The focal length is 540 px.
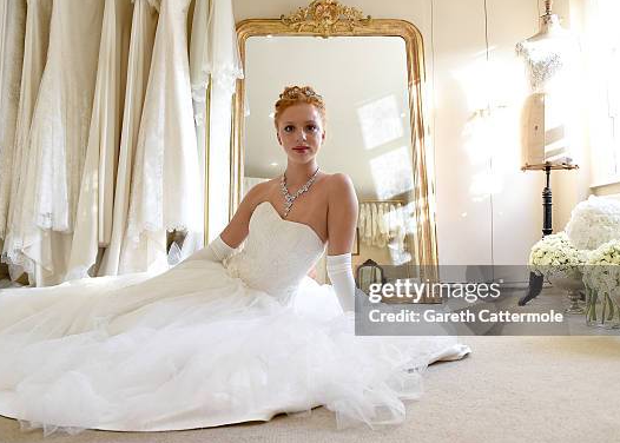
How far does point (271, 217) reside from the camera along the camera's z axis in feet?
5.98

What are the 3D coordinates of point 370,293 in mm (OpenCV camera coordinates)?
(374, 448, 3366)

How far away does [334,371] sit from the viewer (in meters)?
1.24

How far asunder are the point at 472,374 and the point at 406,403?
38cm

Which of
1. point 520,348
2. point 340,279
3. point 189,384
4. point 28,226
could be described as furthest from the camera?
point 28,226

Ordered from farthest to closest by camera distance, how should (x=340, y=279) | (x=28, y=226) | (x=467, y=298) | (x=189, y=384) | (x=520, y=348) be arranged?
(x=467, y=298) → (x=28, y=226) → (x=520, y=348) → (x=340, y=279) → (x=189, y=384)

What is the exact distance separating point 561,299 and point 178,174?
232 centimetres

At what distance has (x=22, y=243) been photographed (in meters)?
2.87

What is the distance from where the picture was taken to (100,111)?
3057mm

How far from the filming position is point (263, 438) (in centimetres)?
105

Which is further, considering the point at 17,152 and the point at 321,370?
the point at 17,152

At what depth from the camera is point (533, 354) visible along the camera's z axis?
1.94 meters

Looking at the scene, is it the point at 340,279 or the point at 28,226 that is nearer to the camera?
the point at 340,279

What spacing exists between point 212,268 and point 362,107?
2087 mm

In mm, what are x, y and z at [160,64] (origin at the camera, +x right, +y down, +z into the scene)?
(-860, -908, 3076)

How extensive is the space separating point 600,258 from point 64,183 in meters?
2.67

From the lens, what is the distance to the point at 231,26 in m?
3.27

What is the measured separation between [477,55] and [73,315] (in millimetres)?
3206

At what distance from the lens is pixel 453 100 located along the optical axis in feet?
12.3

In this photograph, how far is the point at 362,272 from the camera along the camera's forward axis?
11.6 feet

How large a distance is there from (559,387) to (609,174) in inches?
92.2

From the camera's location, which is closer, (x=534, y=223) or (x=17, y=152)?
(x=17, y=152)

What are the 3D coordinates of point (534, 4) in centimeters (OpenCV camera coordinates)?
(158, -153, 386)
